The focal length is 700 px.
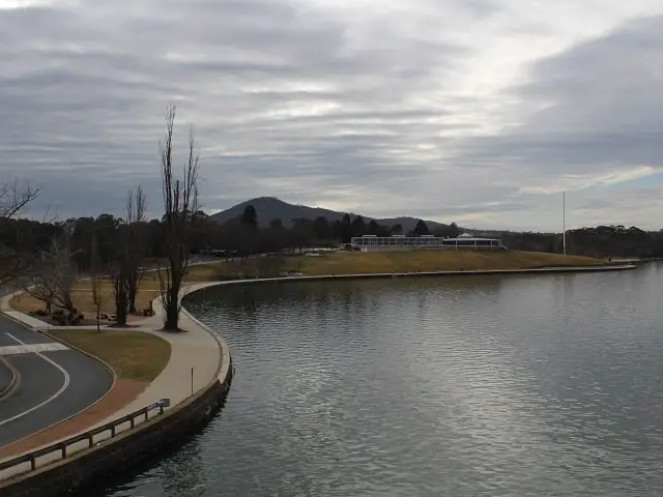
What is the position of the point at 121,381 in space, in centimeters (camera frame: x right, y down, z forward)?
(-931, 591, 3132)

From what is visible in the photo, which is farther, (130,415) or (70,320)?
(70,320)

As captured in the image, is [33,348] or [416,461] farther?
[33,348]

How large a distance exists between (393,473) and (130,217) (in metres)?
51.2

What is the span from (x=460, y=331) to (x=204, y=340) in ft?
65.0

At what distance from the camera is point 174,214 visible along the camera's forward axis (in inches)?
2032

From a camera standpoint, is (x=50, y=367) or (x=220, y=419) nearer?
(x=220, y=419)

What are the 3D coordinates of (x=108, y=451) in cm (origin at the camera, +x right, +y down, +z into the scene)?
(-689, 628, 2179)

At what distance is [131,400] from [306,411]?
725 centimetres

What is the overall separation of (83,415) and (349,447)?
9.48 metres

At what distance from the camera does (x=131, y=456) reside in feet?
74.9

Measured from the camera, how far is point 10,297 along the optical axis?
256 ft

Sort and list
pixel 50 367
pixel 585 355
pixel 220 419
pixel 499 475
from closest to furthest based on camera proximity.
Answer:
pixel 499 475
pixel 220 419
pixel 50 367
pixel 585 355

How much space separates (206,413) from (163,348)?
532 inches

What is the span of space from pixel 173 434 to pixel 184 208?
94.3 feet

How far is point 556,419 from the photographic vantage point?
93.9 feet

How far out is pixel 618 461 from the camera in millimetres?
23754

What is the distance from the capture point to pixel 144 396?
1118 inches

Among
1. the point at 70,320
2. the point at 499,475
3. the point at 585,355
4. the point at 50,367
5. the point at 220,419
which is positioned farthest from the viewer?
the point at 70,320

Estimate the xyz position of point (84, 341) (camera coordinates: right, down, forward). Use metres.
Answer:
(-15.15, 5.69, 43.29)

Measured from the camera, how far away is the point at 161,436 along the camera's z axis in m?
24.6

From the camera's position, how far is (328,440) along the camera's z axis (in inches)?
1021

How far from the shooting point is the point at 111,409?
26.0m
